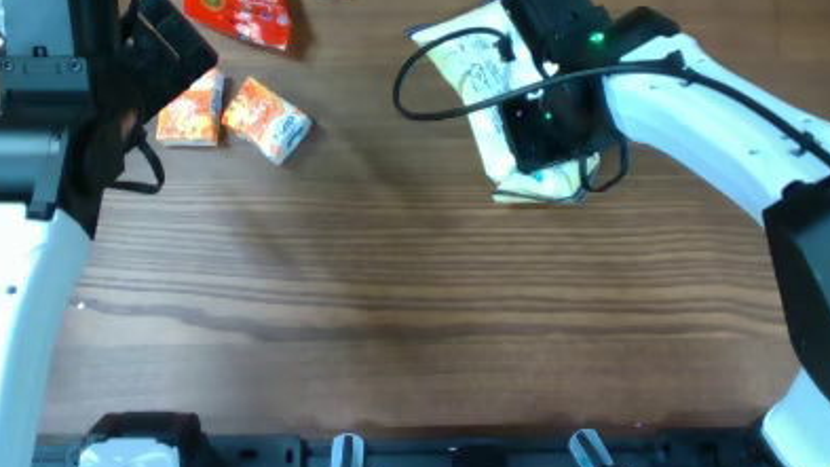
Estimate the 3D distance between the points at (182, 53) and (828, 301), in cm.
44.7
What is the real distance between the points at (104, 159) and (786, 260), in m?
0.352
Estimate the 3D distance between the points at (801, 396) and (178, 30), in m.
0.475
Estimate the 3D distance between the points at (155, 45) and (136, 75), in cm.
2.4
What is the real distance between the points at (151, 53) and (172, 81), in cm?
2.3
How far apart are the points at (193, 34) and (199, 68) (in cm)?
2.4
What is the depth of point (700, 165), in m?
0.570
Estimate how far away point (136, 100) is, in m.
0.619
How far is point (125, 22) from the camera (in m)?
0.649
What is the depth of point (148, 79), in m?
0.660
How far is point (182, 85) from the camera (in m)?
0.665
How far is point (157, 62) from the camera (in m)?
0.658
